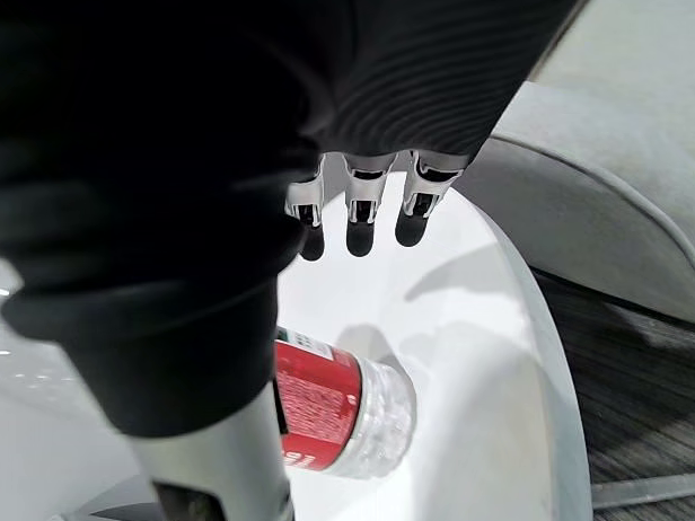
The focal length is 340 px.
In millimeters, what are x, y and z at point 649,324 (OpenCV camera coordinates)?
(489, 104, 555)

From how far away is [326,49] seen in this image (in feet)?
0.156

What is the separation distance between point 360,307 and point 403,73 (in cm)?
20.5

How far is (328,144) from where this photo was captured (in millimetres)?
72

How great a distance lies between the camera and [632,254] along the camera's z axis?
0.929 ft

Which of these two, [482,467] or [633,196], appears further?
[633,196]

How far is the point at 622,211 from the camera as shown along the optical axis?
249mm

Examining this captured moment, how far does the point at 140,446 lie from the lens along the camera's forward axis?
0.054 metres

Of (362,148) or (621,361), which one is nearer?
(362,148)

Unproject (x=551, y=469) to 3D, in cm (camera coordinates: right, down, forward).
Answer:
(7.7, 7.9, 12.7)

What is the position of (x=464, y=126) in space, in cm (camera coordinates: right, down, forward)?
(2.5, -2.8, 7.3)

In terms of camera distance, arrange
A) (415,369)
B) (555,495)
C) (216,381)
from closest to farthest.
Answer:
1. (216,381)
2. (555,495)
3. (415,369)

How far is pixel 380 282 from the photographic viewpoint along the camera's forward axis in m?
0.244

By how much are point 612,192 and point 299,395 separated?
0.250 meters

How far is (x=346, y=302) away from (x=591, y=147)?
8.05 inches

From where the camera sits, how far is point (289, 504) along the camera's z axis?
0.082 m

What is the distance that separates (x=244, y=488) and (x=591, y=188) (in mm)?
280

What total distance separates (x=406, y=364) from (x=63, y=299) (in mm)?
173

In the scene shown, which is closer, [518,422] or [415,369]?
[518,422]

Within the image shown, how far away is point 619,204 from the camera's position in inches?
9.69

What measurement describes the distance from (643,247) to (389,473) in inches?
10.15

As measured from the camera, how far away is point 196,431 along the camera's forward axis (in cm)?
5.6

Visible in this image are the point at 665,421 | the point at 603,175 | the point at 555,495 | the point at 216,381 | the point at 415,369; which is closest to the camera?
the point at 216,381
